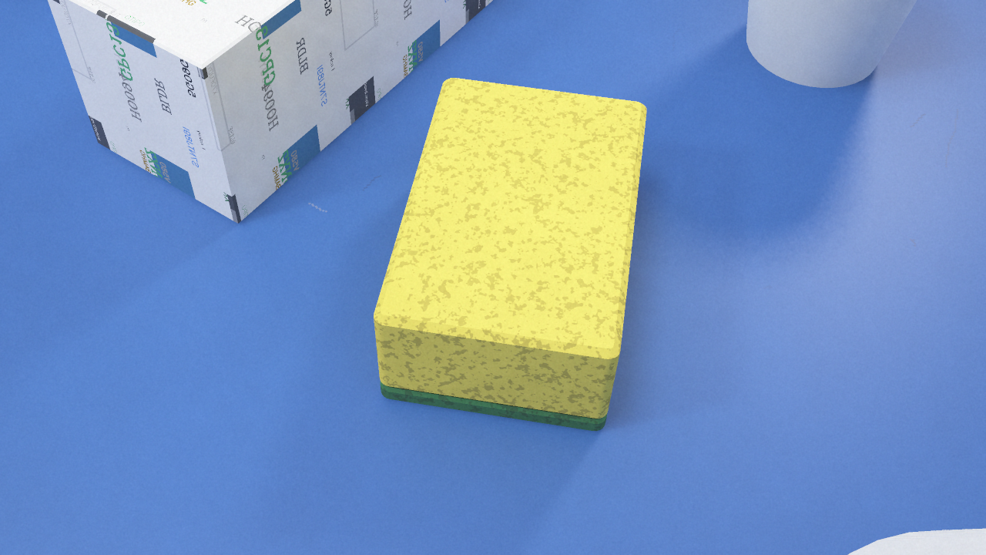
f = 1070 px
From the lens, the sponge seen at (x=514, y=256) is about 30.7 centimetres away.
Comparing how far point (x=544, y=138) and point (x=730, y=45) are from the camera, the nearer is point (x=544, y=138).
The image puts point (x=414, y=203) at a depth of 31.9 centimetres.
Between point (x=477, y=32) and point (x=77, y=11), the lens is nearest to point (x=77, y=11).
